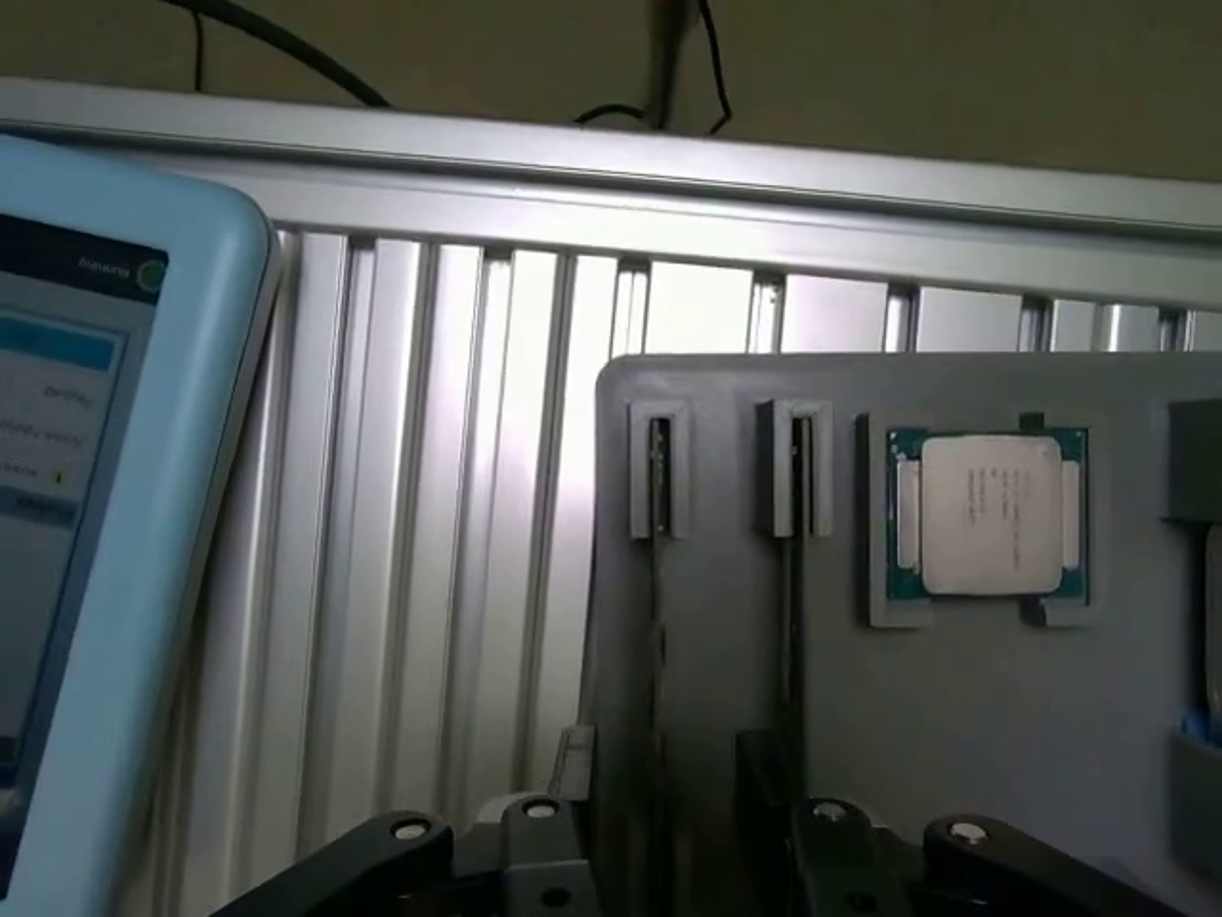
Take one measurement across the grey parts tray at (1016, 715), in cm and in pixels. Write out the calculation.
Real size ≈ 17.0 cm
Edges: (590, 634), (1196, 634)
Size in pixels = 1196 - 590 = 606 px
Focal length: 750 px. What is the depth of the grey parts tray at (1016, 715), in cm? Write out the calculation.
Distance from the camera = focal length * real size / size in pixels = 750 * 17.0 / 606 = 21.0 cm
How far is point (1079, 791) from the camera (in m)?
0.209
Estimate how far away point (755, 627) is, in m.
0.210
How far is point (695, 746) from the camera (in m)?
0.210
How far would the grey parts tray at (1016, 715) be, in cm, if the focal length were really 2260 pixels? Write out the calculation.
Distance from the camera = focal length * real size / size in pixels = 2260 * 17.0 / 606 = 63.4 cm
